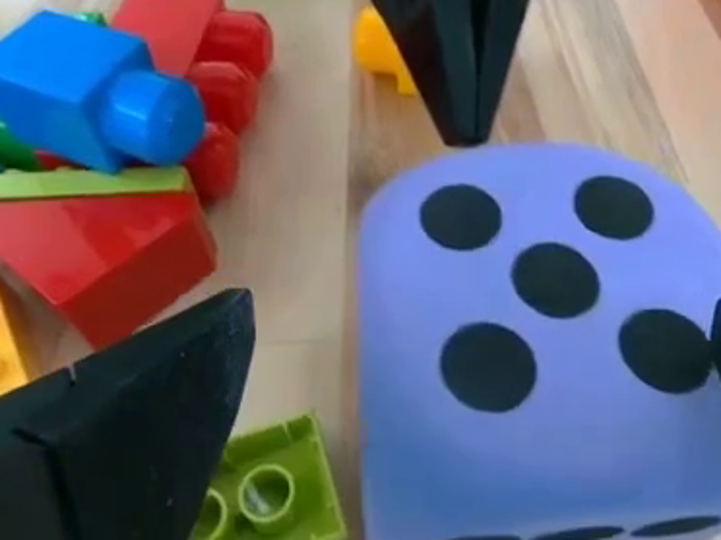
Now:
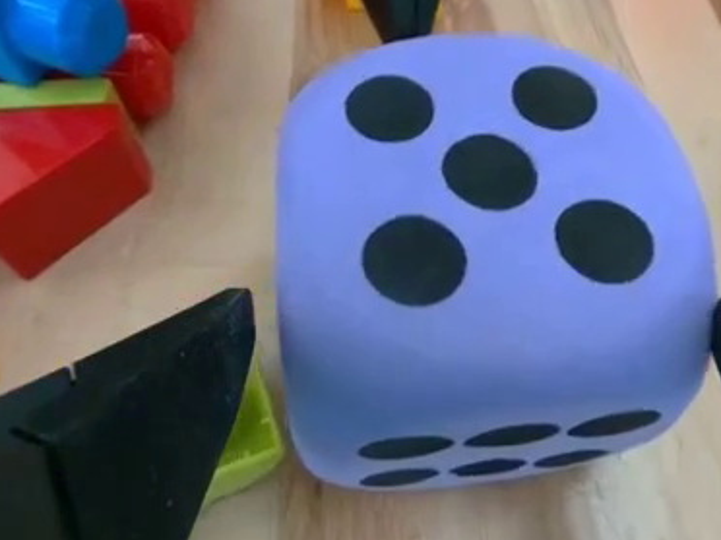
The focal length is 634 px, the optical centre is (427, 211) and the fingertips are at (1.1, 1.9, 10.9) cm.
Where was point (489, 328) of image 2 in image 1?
[556, 435]
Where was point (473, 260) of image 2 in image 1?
[543, 367]
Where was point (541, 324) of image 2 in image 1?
[611, 432]
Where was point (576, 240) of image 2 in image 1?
[639, 349]
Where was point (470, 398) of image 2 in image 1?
[544, 501]
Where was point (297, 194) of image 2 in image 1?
[380, 299]
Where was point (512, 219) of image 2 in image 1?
[578, 327]
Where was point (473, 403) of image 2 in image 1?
[547, 506]
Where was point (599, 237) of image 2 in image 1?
[661, 346]
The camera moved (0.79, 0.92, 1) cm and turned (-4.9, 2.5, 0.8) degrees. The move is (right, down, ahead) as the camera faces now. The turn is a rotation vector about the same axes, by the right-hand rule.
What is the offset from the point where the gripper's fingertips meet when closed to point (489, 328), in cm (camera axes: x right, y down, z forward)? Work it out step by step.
Match in image 1: (556, 435)
Lens distortion: small
Corrected for the turn = (556, 435) rotated by (4.9, -2.5, -0.8) degrees = (527, 373)
Disparity in y = 373 − 328 = 45 px
Pixels from centre = 373 − 211 = 162 px
Depth = (focal length × move down − pixels from centre × move ahead) / disparity = (634 × 0.92 − 162 × 1) / 45 = (583.28 − 162) / 45 = 421.28 / 45 = 9.4 cm
Right of the camera = (x − centre x) × depth / focal length = (489 − 427) × 9.4 / 634 = 0.9 cm
Down from the camera = (y − centre y) × depth / focal length = (328 − 211) × 9.4 / 634 = 1.7 cm
From the fingertips = (right, down, depth) − fingertips = (0.9, 1.7, 9.4) − (1.1, 1.9, 10.9) = (-0.2, -0.2, -1.5) cm
Is that point where the fingertips would close? yes
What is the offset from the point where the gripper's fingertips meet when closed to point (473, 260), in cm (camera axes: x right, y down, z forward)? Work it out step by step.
Match in image 1: (543, 367)
Lens distortion: small
Corrected for the turn = (543, 367) rotated by (4.9, -2.5, -0.8) degrees = (515, 308)
Disparity in y = 308 − 260 = 48 px
Pixels from centre = 308 − 211 = 97 px
Depth = (focal length × move down − pixels from centre × move ahead) / disparity = (634 × 0.92 − 97 × 1) / 48 = (583.28 − 97) / 48 = 486.28 / 48 = 10.1 cm
Right of the camera = (x − centre x) × depth / focal length = (473 − 427) × 10.1 / 634 = 0.7 cm
Down from the camera = (y − centre y) × depth / focal length = (260 − 211) × 10.1 / 634 = 0.8 cm
From the fingertips = (right, down, depth) − fingertips = (0.7, 0.8, 10.1) − (1.1, 1.9, 10.9) = (-0.4, -1.1, -0.8) cm
Is that point where the fingertips would close? maybe
